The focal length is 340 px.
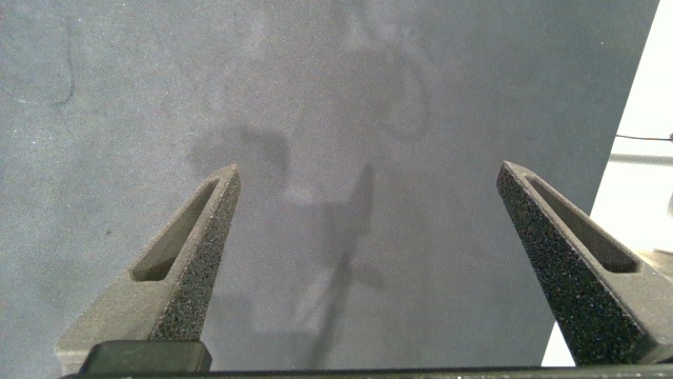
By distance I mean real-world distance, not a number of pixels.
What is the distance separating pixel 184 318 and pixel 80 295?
203 mm

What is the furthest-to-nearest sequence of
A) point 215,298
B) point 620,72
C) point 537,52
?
point 620,72 > point 537,52 > point 215,298

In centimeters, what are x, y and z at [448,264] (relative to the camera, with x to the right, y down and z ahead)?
(9.4, 6.6, 30.0)

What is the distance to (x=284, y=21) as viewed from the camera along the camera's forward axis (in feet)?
0.755

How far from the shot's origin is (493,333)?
0.328m

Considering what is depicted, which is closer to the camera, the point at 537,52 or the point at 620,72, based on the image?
the point at 537,52

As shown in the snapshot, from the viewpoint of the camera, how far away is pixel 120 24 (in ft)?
0.674

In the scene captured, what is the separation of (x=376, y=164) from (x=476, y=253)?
128 millimetres

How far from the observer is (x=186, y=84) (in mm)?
220

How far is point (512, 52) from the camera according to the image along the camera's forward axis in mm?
282

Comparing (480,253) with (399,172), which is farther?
(480,253)

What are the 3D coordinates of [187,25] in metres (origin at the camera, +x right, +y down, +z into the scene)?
(-0.097, -0.104, 0.215)

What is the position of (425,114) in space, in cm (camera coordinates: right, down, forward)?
(6.6, -6.0, 27.0)

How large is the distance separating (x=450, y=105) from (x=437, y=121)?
1.7 centimetres

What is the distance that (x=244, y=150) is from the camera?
0.237 metres

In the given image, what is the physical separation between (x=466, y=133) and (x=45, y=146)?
294 millimetres

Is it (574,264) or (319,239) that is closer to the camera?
(574,264)

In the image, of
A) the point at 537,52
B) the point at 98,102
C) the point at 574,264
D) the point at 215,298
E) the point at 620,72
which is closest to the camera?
the point at 574,264

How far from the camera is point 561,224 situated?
0.090 metres

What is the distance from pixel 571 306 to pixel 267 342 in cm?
23.3

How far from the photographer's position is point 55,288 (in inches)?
8.63

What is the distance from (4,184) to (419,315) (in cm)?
30.8

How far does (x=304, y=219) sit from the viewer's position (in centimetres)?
25.7
